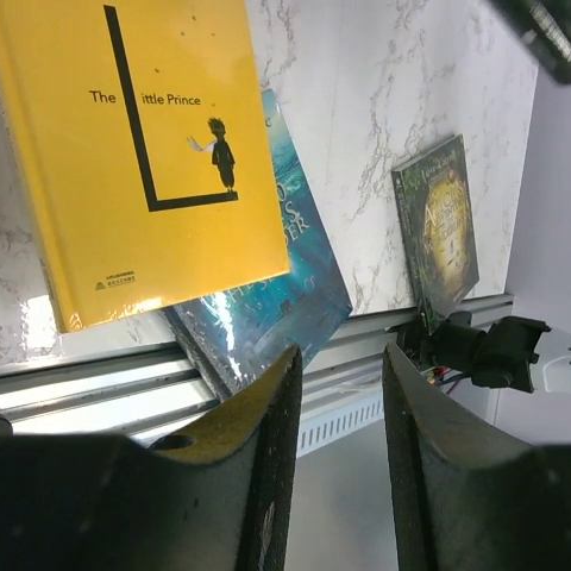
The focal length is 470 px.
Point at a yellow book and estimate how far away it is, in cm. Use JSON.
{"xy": [131, 101], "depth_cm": 25.2}
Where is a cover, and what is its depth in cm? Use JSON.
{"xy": [432, 181], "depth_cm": 55.1}
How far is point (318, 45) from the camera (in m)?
0.396
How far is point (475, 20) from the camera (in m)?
0.597
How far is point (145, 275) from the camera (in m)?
0.261
